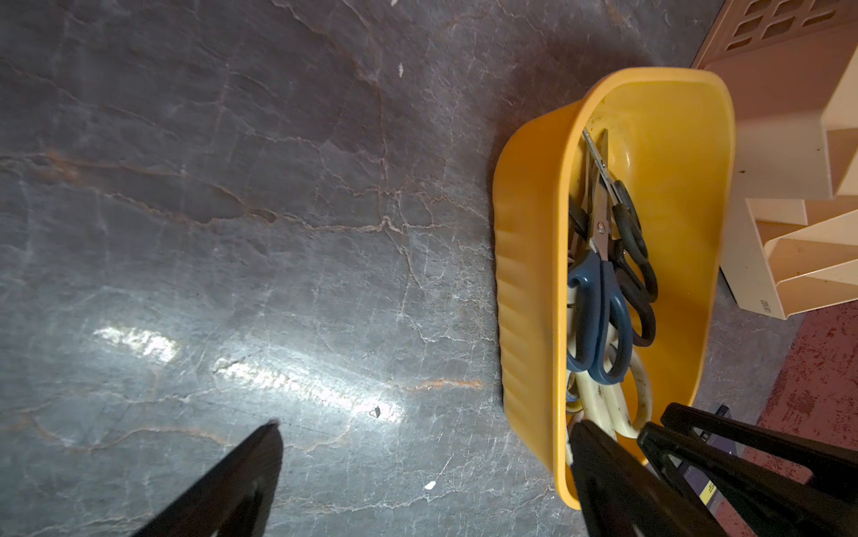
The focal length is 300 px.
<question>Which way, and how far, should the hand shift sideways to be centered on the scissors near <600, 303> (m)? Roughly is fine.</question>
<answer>About 0.10 m to the right.</answer>
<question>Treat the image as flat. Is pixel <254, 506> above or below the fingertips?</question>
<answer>Pixel <254, 506> appears below the fingertips in the image.</answer>
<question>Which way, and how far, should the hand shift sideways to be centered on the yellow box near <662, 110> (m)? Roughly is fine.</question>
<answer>About 0.16 m to the right.</answer>
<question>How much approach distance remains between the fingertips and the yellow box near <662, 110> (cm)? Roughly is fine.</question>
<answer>About 16 cm.</answer>
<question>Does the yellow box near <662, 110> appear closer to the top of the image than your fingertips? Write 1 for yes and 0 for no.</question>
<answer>1.</answer>
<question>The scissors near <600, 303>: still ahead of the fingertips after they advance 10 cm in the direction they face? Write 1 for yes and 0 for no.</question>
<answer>0</answer>
